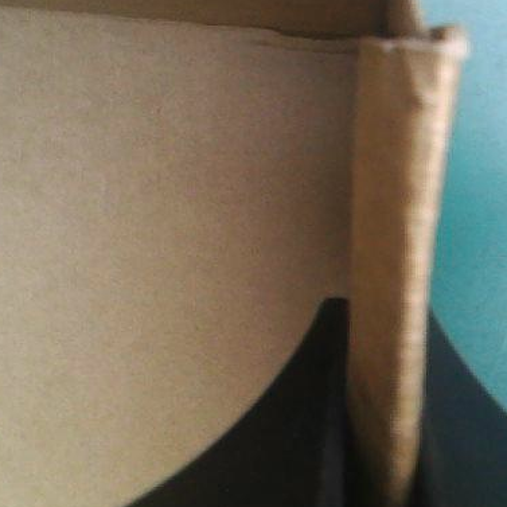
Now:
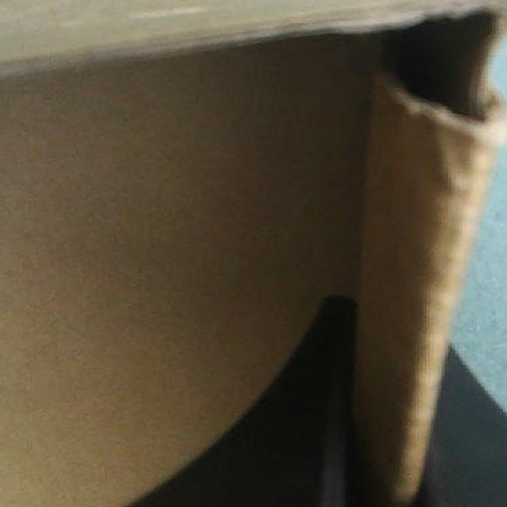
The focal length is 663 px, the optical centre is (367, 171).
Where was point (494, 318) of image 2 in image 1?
hidden
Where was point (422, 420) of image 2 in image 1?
on the gripper
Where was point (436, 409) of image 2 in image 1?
on the gripper
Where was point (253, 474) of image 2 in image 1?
on the gripper
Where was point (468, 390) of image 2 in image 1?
on the gripper
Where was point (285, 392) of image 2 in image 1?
on the gripper
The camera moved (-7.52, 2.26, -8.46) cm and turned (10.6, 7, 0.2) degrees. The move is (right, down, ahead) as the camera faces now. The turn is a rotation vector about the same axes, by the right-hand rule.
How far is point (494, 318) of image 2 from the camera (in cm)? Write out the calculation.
In image 1: hidden, so can't triangulate
Depth by eye ≈ 24.8 cm
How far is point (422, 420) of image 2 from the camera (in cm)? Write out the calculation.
In image 1: it moves with the camera, so can't triangulate
Depth by eye ≈ 7.8 cm
